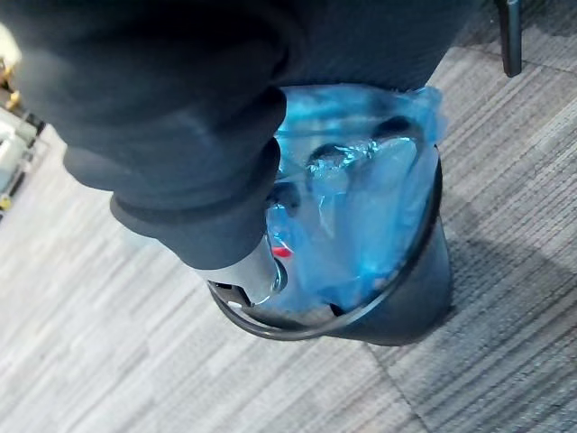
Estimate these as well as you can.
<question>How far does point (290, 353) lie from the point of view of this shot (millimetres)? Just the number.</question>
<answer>478</answer>
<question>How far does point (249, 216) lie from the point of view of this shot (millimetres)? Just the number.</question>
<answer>80</answer>
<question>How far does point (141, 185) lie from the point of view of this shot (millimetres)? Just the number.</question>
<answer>69</answer>
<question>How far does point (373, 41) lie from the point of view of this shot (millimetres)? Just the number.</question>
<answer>86</answer>
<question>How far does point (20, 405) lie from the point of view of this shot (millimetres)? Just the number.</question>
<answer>1111</answer>
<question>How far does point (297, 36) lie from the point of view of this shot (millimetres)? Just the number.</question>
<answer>60</answer>
